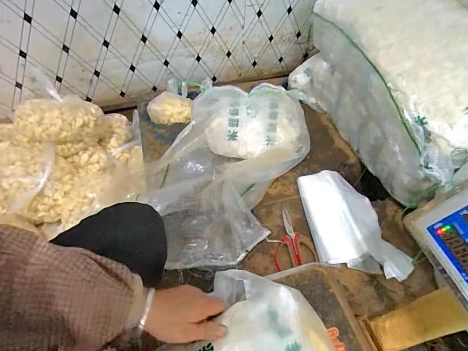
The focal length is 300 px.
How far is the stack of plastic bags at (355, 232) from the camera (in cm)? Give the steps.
Endpoints: (318, 172), (399, 281)
Actual size ≈ 33.4 cm
Size in pixels = √((399 - 318)² + (281 - 172)²) = 136 px
Depth = focal length · actual size / size in pixels = 300 · 33.4 / 136 = 73.7 cm
